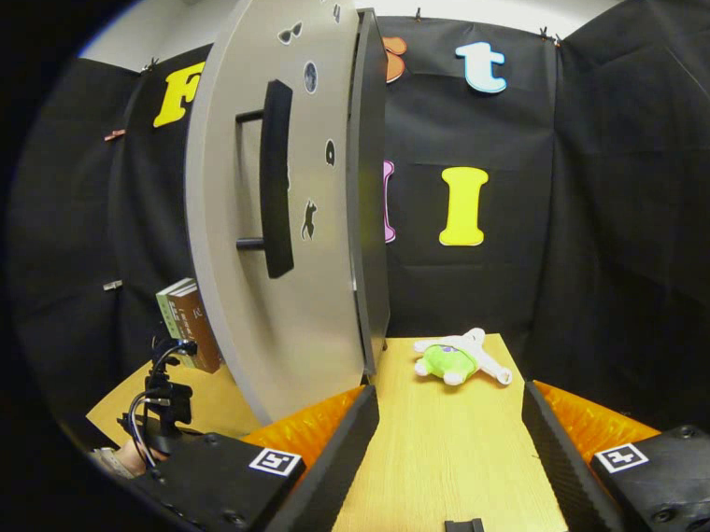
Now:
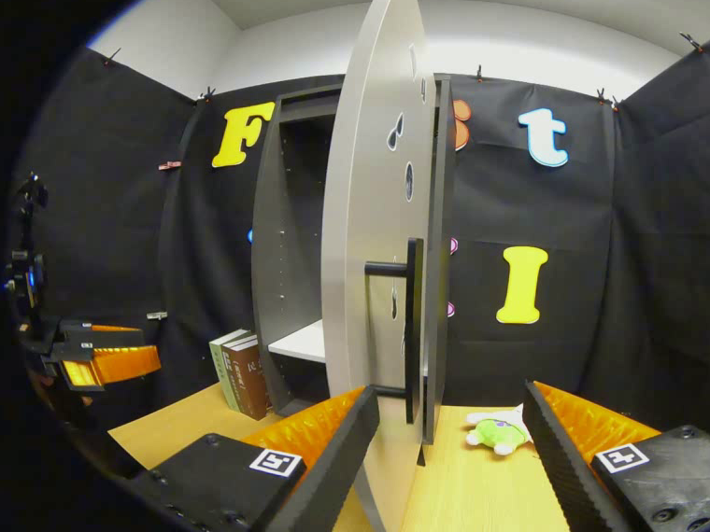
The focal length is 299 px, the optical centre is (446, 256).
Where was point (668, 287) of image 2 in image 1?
[614, 206]
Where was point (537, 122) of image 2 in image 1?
[475, 54]
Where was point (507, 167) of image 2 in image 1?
[444, 94]
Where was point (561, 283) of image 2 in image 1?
[504, 202]
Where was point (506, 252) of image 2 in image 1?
[445, 173]
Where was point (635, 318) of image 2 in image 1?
[583, 240]
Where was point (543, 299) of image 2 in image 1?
[486, 219]
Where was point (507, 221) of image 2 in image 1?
[445, 144]
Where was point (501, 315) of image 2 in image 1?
[443, 238]
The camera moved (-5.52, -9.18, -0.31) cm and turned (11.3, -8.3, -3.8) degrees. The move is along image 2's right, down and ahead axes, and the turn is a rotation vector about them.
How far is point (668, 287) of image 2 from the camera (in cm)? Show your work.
In image 1: (614, 206)
Lens distortion: too large to triangulate
Estimated depth: about 71.7 cm
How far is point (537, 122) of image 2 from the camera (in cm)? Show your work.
In image 1: (475, 54)
Lens distortion: too large to triangulate
Estimated depth: about 100.9 cm
